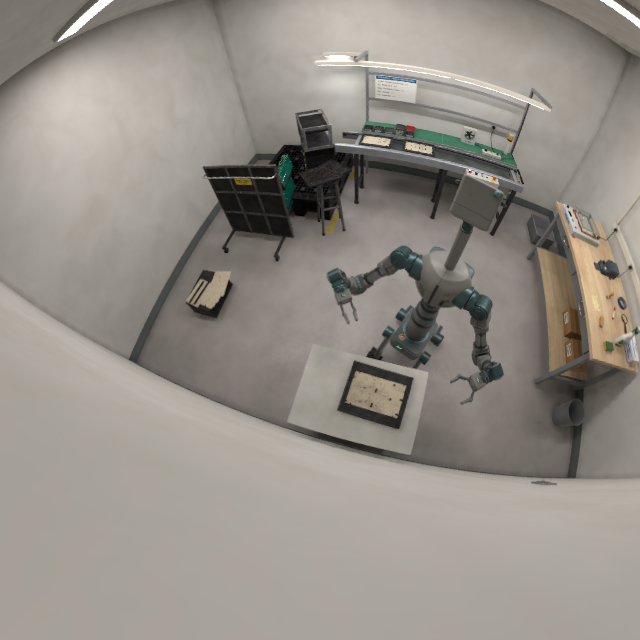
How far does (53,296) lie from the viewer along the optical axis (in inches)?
54.07

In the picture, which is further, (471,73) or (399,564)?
(471,73)

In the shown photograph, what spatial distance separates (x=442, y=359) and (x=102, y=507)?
2.39 metres

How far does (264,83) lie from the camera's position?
245.5 cm

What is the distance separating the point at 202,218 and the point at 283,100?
1833 millimetres

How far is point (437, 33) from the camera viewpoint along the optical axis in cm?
141.6

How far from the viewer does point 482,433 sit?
6.046ft

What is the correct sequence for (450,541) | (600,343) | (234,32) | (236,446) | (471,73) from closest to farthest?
1. (450,541)
2. (236,446)
3. (600,343)
4. (471,73)
5. (234,32)

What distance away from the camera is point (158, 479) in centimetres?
10.4

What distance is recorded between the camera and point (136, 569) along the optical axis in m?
0.04

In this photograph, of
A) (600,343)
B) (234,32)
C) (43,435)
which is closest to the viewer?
(43,435)

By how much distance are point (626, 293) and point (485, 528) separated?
2790 millimetres

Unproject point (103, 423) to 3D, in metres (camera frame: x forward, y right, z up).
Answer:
(0.139, -0.150, -0.072)

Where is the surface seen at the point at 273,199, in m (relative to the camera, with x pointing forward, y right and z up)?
(2.299, -0.421, 1.091)

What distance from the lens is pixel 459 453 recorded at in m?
1.81

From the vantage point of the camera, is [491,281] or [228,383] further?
[491,281]

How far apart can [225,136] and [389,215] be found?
7.510 ft

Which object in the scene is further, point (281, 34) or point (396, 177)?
point (396, 177)

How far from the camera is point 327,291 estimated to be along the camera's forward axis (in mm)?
2536

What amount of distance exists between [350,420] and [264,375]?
1.15 m

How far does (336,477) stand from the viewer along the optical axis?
0.32 m

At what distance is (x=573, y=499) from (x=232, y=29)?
4.23m

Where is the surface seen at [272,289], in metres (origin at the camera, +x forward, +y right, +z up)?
(2.606, -0.458, 0.294)
